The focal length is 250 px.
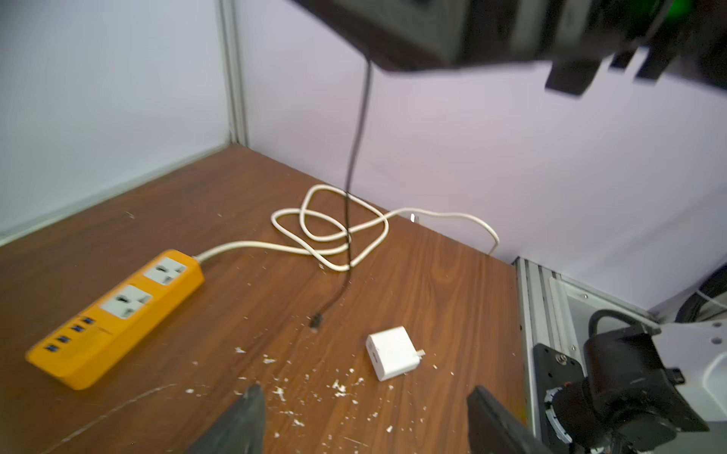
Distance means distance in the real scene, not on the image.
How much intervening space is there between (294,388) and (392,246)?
287mm

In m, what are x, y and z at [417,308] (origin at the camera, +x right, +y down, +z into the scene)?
(0.084, 0.092, 0.407)

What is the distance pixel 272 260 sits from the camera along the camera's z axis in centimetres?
40.6

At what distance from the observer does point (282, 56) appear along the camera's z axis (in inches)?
19.82

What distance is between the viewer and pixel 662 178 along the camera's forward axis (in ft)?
1.271

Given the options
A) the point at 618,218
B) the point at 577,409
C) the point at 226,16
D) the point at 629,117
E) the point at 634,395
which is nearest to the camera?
the point at 634,395

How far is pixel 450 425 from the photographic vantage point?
300 millimetres

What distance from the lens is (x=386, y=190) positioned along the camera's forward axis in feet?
1.852

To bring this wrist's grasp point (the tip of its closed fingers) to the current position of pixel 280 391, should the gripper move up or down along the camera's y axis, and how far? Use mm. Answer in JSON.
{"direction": "down", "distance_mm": 100}

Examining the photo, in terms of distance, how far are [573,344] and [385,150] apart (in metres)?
0.463

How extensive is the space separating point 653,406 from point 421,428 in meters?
0.215

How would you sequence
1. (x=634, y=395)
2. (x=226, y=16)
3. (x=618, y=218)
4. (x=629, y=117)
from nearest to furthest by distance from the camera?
(x=634, y=395)
(x=629, y=117)
(x=618, y=218)
(x=226, y=16)

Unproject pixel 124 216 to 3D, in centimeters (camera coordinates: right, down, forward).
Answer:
(-38.5, -4.6, 40.9)

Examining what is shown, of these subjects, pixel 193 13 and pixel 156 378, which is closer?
pixel 156 378

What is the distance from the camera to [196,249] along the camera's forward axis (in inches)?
15.40

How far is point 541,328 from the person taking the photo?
1.426 ft

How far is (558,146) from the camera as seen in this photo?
1.365 feet

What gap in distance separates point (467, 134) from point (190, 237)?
0.491 m

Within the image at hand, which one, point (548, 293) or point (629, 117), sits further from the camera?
point (548, 293)

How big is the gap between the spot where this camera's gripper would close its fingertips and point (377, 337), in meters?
0.241

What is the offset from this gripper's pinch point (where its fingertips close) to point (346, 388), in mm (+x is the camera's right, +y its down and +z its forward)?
(-21, 107, 208)

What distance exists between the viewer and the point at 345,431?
272mm

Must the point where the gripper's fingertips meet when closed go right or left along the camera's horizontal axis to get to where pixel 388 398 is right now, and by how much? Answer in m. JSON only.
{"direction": "right", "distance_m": 0.029}

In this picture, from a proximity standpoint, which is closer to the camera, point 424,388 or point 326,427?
point 326,427

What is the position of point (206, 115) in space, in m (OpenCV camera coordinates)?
(-0.344, -0.268, 0.557)

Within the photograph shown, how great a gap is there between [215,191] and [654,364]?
0.658 meters

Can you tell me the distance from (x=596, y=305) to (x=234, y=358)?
64.9cm
